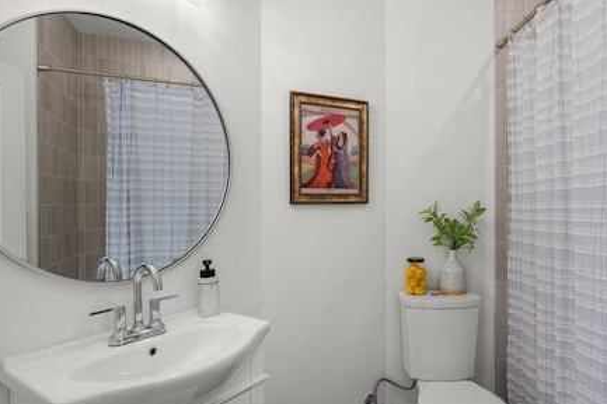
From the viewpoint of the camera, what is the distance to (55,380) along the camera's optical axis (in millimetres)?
1069

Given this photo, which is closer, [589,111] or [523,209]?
[589,111]

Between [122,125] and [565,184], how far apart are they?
1.59m

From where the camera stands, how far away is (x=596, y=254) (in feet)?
3.94

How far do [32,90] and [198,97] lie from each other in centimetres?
52

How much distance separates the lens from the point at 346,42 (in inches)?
76.7

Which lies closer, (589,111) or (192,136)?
(589,111)

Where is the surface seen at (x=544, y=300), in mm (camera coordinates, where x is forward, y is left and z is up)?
(1506, -960, -393)

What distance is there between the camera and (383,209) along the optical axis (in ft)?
6.62

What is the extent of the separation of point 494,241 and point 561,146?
2.31ft

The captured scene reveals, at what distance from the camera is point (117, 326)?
1316 millimetres

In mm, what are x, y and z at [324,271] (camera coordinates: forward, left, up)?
(1913, -107, -331)

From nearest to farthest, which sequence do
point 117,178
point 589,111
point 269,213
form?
point 589,111, point 117,178, point 269,213

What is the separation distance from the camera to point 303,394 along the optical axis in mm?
1881

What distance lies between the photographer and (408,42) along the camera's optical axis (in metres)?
2.02

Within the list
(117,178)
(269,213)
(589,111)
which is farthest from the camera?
(269,213)

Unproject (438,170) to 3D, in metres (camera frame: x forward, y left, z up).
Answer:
(2.01, -0.70, 0.16)

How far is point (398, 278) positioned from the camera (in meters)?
2.01

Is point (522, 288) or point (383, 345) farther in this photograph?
point (383, 345)

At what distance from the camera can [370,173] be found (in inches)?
78.6

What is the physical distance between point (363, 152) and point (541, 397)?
1295 mm

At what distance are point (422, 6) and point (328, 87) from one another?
2.20ft

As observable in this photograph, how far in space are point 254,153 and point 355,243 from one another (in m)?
0.65
